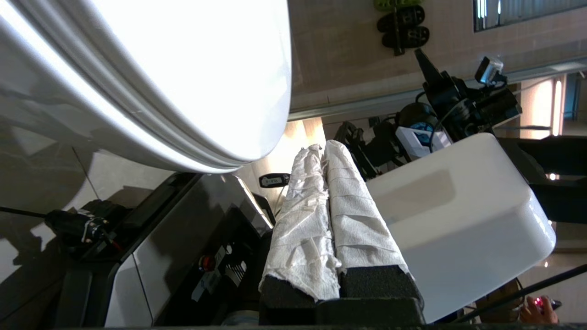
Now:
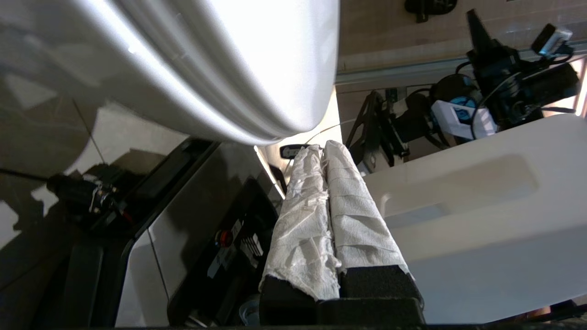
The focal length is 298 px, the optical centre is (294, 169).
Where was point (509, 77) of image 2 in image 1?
[458, 103]
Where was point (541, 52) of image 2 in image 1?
[482, 81]
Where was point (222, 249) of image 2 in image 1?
[206, 273]
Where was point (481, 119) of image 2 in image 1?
[440, 141]
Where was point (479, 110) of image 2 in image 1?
[437, 133]
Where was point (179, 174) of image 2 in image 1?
[164, 205]
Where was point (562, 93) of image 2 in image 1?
[505, 114]
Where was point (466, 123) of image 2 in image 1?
[427, 146]
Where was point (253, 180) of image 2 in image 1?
[236, 208]
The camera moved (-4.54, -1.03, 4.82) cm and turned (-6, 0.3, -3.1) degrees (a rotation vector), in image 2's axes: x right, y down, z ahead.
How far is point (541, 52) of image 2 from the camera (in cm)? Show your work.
Match in image 1: (482, 81)
Lens distortion: small
Corrected for the turn = (482, 81) rotated by (6, -0.3, 3.1) degrees = (492, 57)
Disparity in x = 492 - 541 = -49 px
Pixels from centre = 492 - 294 = 198 px
Depth = (focal length * move right - pixels from centre * move ahead) / disparity = (298 * (-4.54) - 198 * 4.82) / (-49) = (-1352.92 - 954.36) / (-49) = -2307.28 / (-49) = 47.1 cm
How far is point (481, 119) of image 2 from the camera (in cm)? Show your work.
Match in image 1: (440, 141)
Lens distortion: small
Corrected for the turn = (440, 141) rotated by (6, -0.3, 3.1) degrees = (442, 117)
Disparity in x = 442 - 481 = -39 px
Pixels from centre = 442 - 294 = 148 px
Depth = (focal length * move right - pixels from centre * move ahead) / disparity = (298 * (-4.54) - 148 * 4.82) / (-39) = (-1352.92 - 713.36) / (-39) = -2066.28 / (-39) = 53.0 cm
